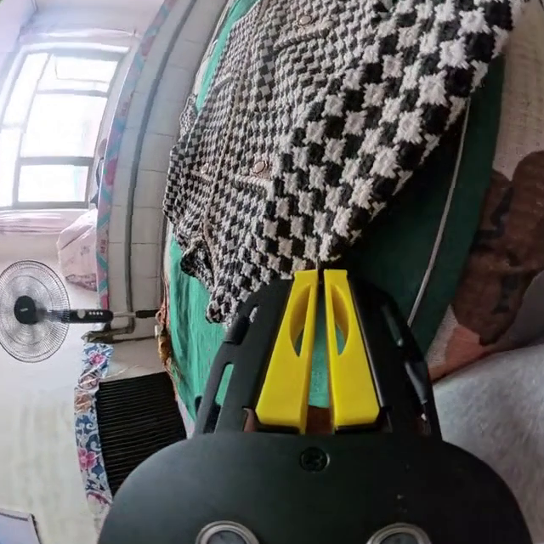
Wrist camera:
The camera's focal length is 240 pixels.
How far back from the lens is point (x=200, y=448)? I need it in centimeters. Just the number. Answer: 5
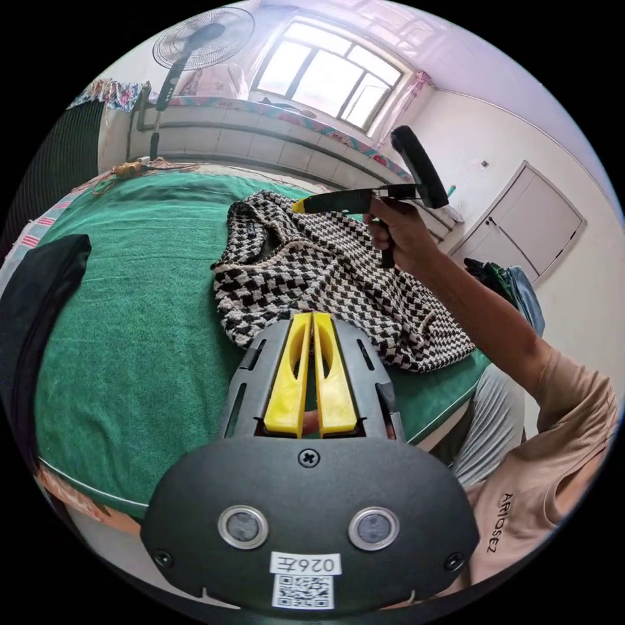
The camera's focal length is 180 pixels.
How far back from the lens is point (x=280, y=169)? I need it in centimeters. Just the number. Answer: 106
